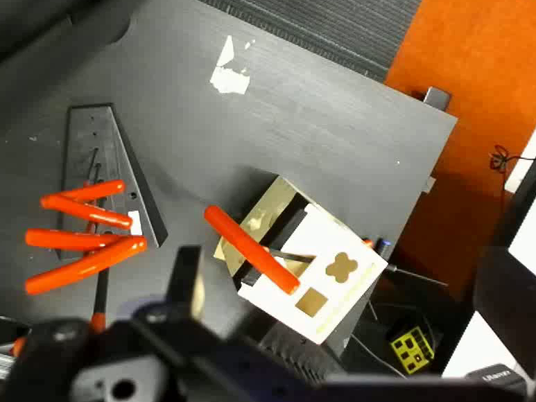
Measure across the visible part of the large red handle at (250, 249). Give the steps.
Real size: about 12.6 cm
Opposite edges: (206, 209), (295, 290)
Size in pixels = sqrt((295 - 206)^2 + (290 - 209)^2) = 120 px
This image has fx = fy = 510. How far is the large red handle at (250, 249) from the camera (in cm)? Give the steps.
Distance = focal length * real size / size in pixels = 510 * 12.6 / 120 = 53.5 cm
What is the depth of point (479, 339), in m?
1.03
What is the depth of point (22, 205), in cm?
68.5
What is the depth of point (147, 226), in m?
0.69
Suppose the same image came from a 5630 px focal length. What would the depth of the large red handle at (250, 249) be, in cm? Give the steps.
Distance = focal length * real size / size in pixels = 5630 * 12.6 / 120 = 591.1 cm
